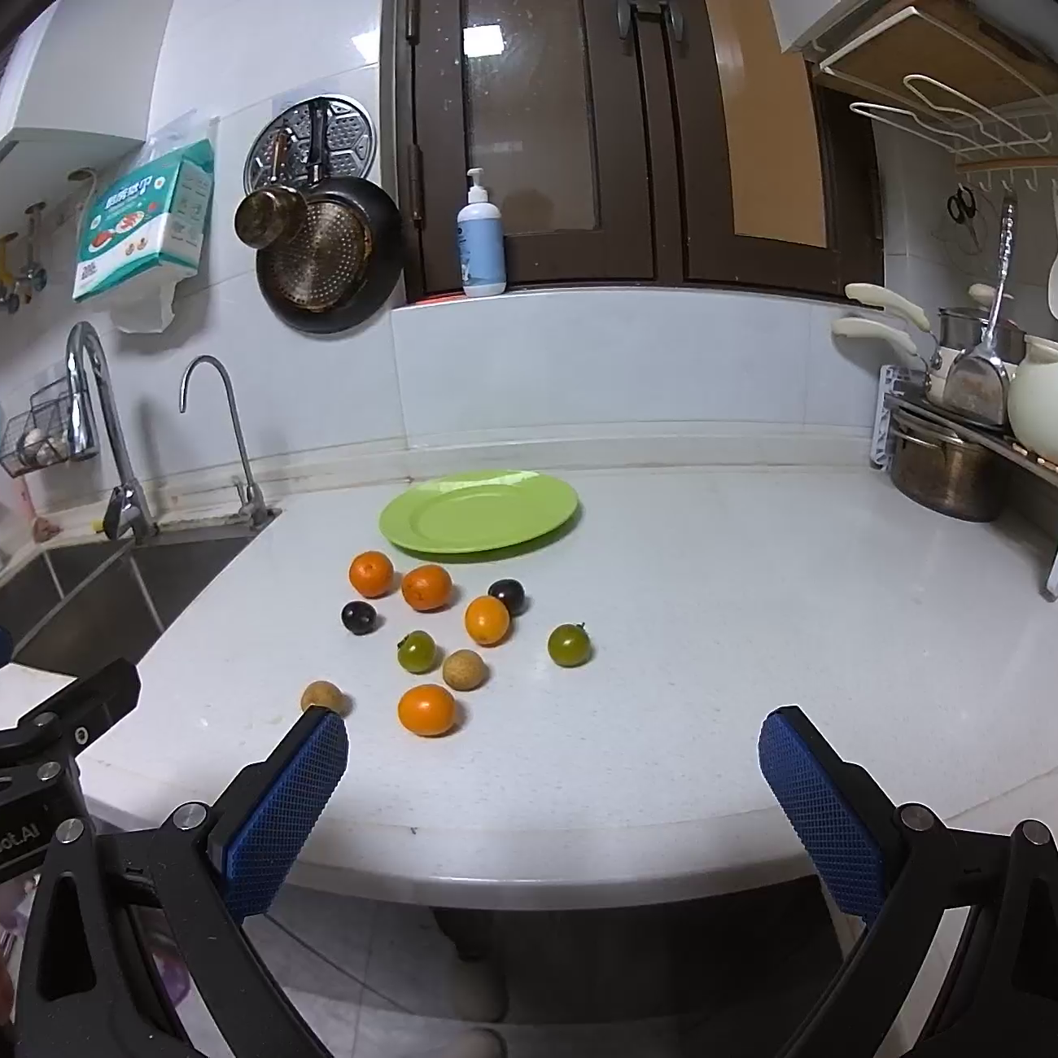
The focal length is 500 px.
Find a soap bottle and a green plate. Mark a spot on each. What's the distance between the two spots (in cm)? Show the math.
Soap bottle: pixel (480, 237), depth ≈ 53.9 cm
Green plate: pixel (489, 509), depth ≈ 56.0 cm
Difference in the image plane ≈ 35.4 cm
Depth difference = 56.0 − 53.9 = 2.1 cm
Straight-line distance = √(difference in the image plane² + depth difference²) = √(35.4² + 2.1²) = 35.5 cm
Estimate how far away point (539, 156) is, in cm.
54.1
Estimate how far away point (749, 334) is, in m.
0.594
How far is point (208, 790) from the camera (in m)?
0.228
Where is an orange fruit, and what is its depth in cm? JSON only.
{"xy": [426, 710], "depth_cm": 26.8}
